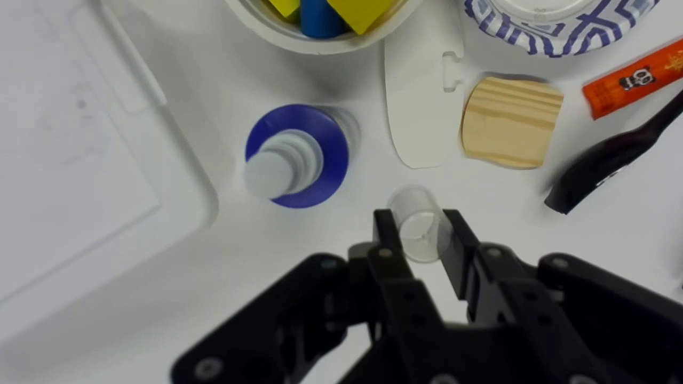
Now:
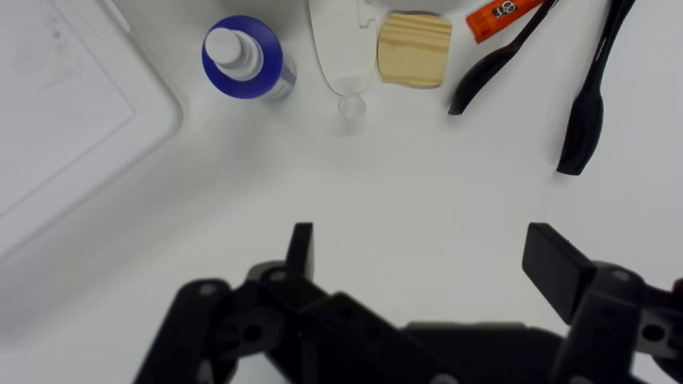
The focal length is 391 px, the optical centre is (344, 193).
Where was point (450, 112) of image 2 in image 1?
[548, 203]
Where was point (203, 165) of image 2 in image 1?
[244, 231]
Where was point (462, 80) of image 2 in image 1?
[571, 165]
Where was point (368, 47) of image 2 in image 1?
[452, 114]
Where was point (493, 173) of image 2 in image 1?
hidden
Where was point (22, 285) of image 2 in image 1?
[45, 333]
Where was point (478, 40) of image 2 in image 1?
[595, 116]
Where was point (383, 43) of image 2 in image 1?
[471, 112]
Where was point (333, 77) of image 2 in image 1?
[405, 146]
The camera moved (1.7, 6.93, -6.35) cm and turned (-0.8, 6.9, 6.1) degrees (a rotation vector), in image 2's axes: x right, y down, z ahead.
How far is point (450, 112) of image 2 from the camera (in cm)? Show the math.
Match in image 1: (548, 203)
Lens distortion: small
Corrected for the turn = (548, 203) rotated by (0.8, -6.9, -6.1) degrees = (491, 179)
Shift in y = 179 − 112 = 67 px
Pixels from centre = 179 − 193 = -14 px
Depth = (focal length × move down − pixels from centre × move ahead) ÷ shift = (391 × 6.93 − (-14) × (-6.35)) ÷ 67 = (2709.63 − 88.9) ÷ 67 = 2620.73 ÷ 67 = 39.1 cm
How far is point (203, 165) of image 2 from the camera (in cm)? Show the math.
Match in image 1: (244, 231)
Lens distortion: small
Corrected for the turn = (244, 231) rotated by (0.8, -6.9, -6.1) degrees = (197, 240)
Shift in y = 240 − 165 = 75 px
Pixels from centre = 240 − 193 = 47 px
Depth = (focal length × move down − pixels from centre × move ahead) ÷ shift = (391 × 6.93 − 47 × (-6.35)) ÷ 75 = (2709.63 − (-298.45)) ÷ 75 = 3008.08 ÷ 75 = 40.1 cm
